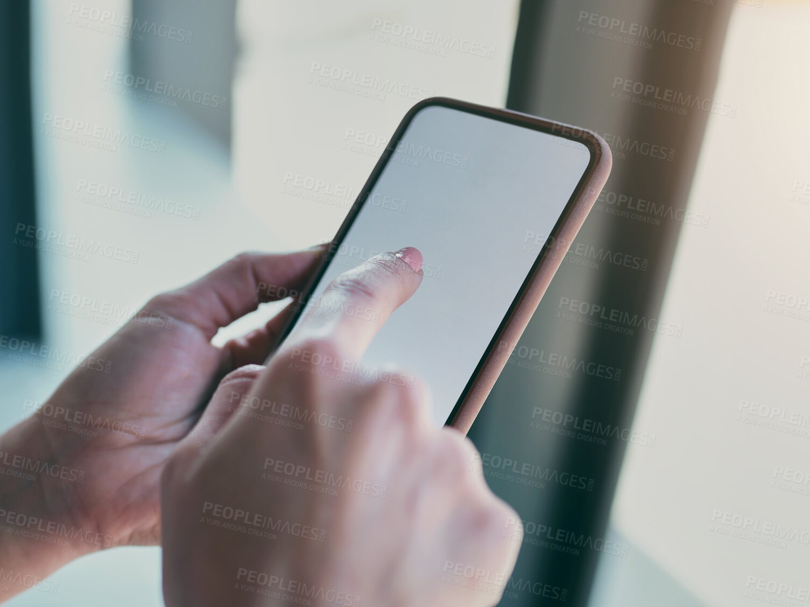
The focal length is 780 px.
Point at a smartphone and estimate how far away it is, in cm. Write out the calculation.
Location: (467, 239)
Endpoints: (409, 371), (522, 115)
Span in the image = sqrt((522 - 409)^2 + (371 - 115)^2) = 280 px
Real span: about 10.8 cm
Distance from the camera = focal length * real span / span in the image = 780 * 10.8 / 280 = 30.1 cm
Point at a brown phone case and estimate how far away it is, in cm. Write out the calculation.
Location: (540, 263)
Endpoints: (448, 424), (549, 123)
Span in the image = sqrt((549 - 448)^2 + (424 - 123)^2) = 317 px
Real span: about 11.7 cm
Distance from the camera = focal length * real span / span in the image = 780 * 11.7 / 317 = 28.8 cm
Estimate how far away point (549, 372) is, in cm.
33.8
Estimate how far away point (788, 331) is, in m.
0.292
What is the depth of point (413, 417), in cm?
21.7
